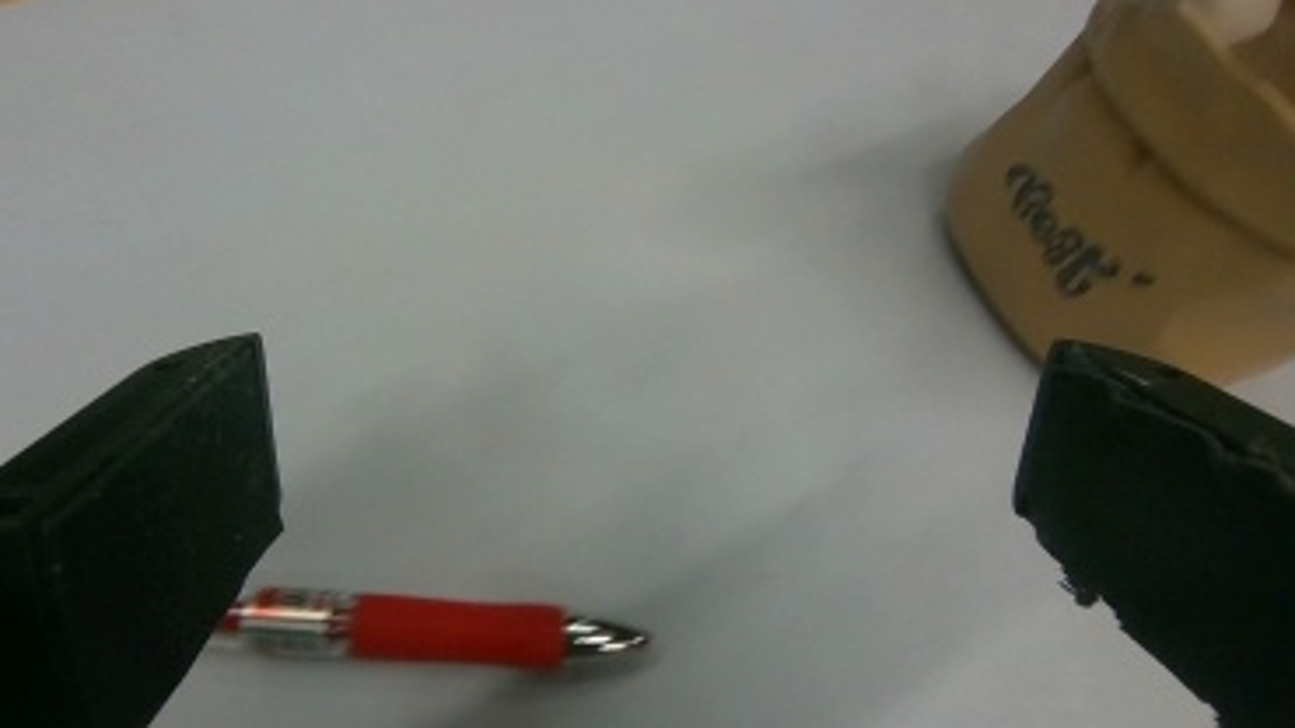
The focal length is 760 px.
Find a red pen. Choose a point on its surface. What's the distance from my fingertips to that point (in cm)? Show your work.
Where the fingertips would meet: at (643, 380), depth ~ 11.2 cm
Red pen: at (435, 631), depth ~ 13.7 cm
Ahead = object depth - fingertip depth = 13.7 - 11.2 = 2.5 cm
Right of the fingertips ~ -3.5 cm
Down from the fingertips ~ 4.7 cm
Distance = sqrt(ahead**2 + right**2 + down**2) = sqrt(2.5**2 + (-3.5)**2 + 4.7**2) = 6.4 cm
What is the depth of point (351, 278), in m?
0.187
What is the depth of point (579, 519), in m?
0.157
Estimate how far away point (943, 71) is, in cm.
23.7
